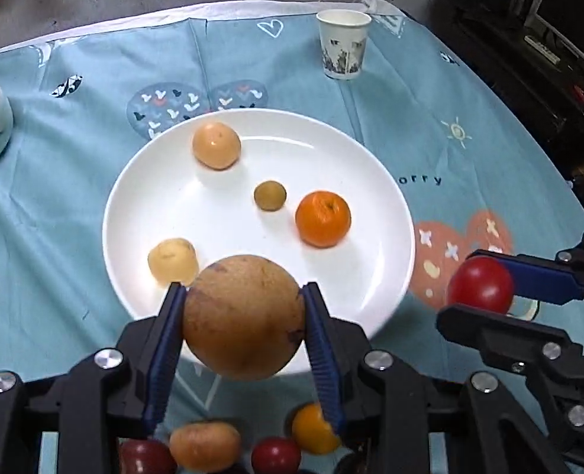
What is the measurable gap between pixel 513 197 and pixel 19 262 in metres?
0.520

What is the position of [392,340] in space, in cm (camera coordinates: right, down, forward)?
(8.2, 8.3, 27.6)

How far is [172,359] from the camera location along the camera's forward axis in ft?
0.309

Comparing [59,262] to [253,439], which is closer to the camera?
[253,439]

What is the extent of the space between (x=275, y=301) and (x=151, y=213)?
22.2cm

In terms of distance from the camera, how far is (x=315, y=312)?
0.107 meters

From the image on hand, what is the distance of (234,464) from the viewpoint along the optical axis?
0.206m

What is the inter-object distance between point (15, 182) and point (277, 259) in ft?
0.914

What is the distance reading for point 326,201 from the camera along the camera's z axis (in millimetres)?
285

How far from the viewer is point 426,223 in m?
0.341

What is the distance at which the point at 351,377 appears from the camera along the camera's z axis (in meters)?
0.081

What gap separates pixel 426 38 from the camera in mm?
535

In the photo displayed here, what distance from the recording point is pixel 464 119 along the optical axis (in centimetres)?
43.0

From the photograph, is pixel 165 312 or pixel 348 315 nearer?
pixel 165 312

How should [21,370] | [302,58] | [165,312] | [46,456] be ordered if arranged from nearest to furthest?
1. [165,312]
2. [46,456]
3. [21,370]
4. [302,58]

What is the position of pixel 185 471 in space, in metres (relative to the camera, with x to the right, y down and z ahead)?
(-0.066, 0.164, 0.205)

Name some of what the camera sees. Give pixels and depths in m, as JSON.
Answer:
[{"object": "brown fruit", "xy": [244, 318], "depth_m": 0.101}]

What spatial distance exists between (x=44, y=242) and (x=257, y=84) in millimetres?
304
